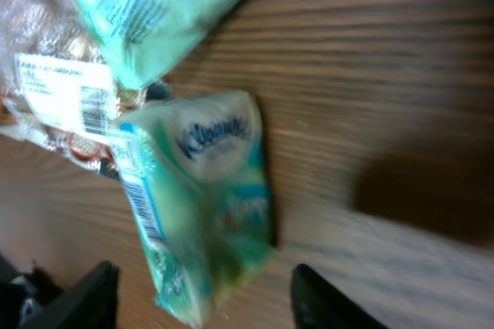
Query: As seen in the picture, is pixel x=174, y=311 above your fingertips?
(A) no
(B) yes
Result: A
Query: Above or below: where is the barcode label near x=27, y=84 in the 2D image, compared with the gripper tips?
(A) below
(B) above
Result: B
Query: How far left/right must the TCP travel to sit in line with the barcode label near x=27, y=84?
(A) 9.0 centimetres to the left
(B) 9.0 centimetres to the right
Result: A
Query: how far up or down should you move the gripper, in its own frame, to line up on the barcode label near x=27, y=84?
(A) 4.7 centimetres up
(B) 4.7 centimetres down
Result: A
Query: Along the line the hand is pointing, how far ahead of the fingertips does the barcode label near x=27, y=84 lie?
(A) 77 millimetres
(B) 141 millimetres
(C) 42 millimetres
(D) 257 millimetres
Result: A
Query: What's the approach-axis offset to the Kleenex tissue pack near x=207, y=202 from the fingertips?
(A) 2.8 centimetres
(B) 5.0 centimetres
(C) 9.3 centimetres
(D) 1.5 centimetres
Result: D
